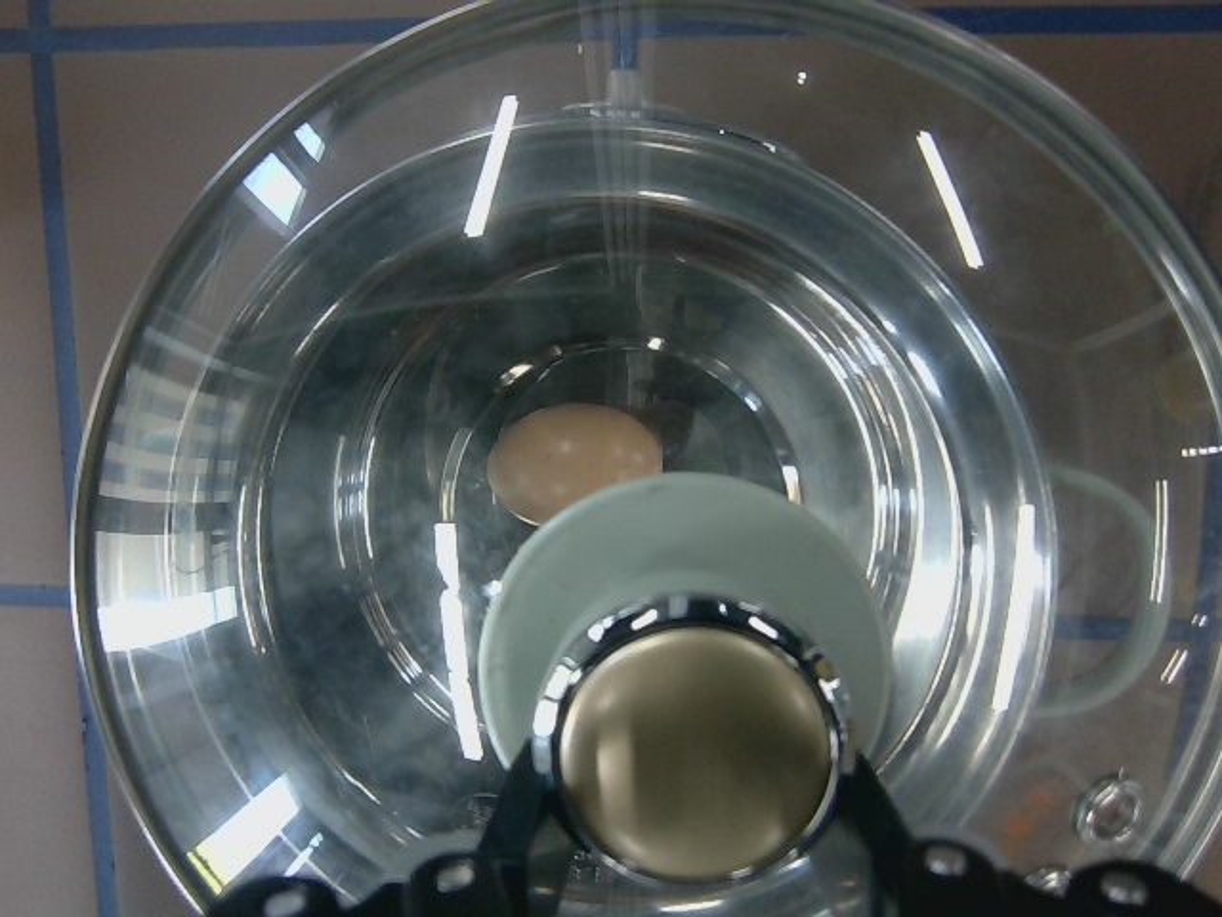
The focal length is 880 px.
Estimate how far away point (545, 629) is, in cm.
15.1
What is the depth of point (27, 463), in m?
0.387
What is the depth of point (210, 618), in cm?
21.0
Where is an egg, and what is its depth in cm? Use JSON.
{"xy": [562, 453], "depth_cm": 28.0}
